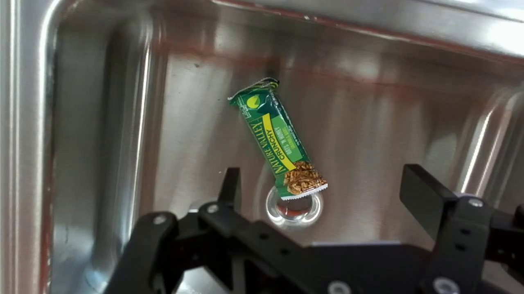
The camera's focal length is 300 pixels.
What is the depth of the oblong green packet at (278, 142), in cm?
32.2
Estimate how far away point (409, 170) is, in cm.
15.2
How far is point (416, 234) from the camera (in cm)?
35.4
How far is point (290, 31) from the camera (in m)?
0.302
